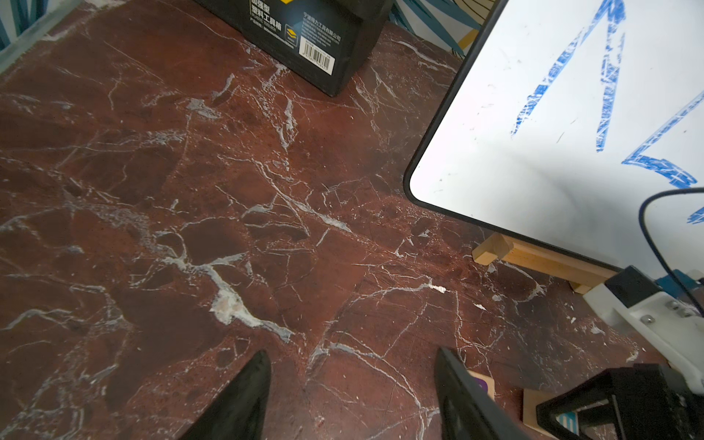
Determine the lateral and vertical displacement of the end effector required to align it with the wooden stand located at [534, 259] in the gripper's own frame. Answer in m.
It's 0.178 m right and 0.054 m down in the gripper's frame.

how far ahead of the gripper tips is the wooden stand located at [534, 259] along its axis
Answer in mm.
About 136 mm.

